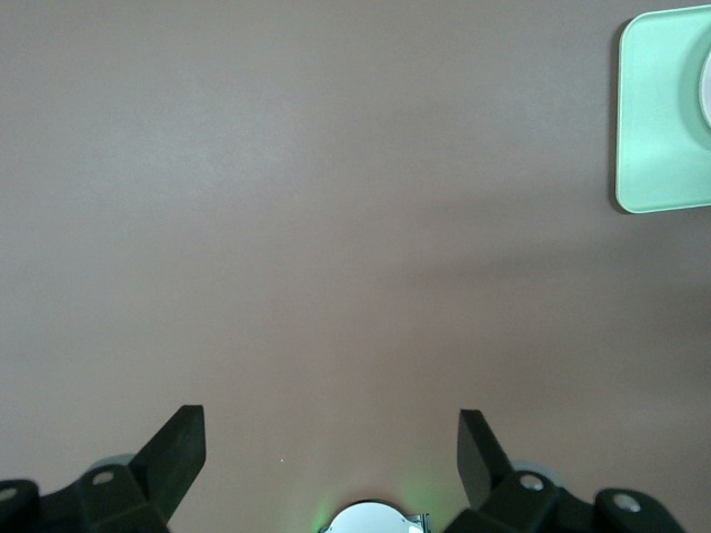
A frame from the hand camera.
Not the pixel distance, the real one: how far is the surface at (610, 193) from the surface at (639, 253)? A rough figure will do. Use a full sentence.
The Euclidean distance from the surface at (610, 193) to the surface at (639, 253) measures 106 mm.
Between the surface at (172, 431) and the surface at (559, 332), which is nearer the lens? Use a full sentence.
Between the surface at (559, 332) and the surface at (172, 431), the one that comes first in depth is the surface at (172, 431).
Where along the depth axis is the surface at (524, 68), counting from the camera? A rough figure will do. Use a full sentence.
In camera coordinates, the surface at (524, 68) has a depth of 589 mm.
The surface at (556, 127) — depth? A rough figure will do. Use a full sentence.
The estimated depth of the surface at (556, 127) from the camera is 606 mm.
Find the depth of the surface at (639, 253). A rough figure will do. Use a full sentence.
Along the camera's viewing axis, the surface at (639, 253) is 648 mm out.
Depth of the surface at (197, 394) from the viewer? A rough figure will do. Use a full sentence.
The distance between the lens and the surface at (197, 394) is 683 mm.
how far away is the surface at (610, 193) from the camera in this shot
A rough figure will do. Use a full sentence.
The camera sees the surface at (610, 193) at a depth of 628 mm.
